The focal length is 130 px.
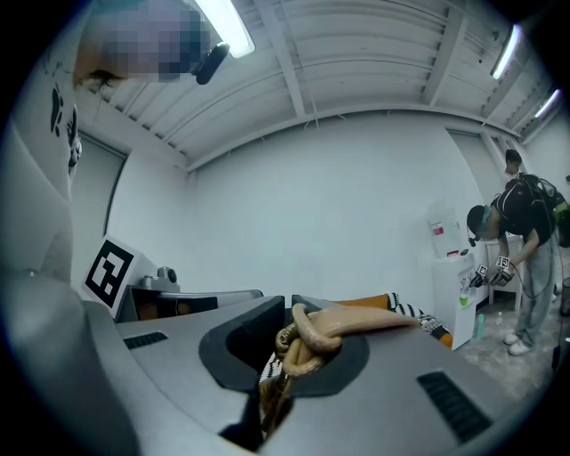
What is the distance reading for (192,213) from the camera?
5.486ft

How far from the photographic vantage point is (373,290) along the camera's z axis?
0.988m

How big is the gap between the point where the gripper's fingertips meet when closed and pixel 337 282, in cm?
114.4

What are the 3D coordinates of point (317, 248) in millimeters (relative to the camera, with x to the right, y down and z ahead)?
(263, 166, 1184)

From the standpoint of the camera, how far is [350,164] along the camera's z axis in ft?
3.977

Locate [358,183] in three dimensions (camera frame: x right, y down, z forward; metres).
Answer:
(0.674, -0.457, 1.166)

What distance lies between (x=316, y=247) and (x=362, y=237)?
41.3 cm

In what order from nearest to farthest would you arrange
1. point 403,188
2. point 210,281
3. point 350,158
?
1. point 403,188
2. point 350,158
3. point 210,281

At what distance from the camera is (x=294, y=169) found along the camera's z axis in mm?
1371

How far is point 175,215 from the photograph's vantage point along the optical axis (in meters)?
1.527

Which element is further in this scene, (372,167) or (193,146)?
(193,146)

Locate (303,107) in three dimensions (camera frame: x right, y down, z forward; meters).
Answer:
(0.161, -1.324, 1.140)

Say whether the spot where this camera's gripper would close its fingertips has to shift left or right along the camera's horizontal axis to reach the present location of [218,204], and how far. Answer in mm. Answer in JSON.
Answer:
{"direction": "left", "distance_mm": 883}

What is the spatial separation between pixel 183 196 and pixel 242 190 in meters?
1.015

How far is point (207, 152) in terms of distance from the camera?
1.561 metres

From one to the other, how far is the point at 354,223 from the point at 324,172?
59.0 centimetres

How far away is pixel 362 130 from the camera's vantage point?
1.223m

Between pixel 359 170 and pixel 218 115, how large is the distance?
1695 millimetres

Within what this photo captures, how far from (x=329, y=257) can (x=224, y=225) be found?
1209 millimetres

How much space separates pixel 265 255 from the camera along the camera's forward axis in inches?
51.61

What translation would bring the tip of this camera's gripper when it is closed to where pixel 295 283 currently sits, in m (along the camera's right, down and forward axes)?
(0.071, 0.436, 1.080)

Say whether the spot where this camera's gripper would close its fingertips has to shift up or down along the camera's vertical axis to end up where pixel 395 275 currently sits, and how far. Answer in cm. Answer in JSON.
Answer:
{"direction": "down", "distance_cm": 33.8}

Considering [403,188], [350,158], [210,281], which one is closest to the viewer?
[403,188]

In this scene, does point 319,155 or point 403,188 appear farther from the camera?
point 319,155

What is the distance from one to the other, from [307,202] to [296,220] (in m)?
0.207

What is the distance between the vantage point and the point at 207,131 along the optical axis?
1344 millimetres
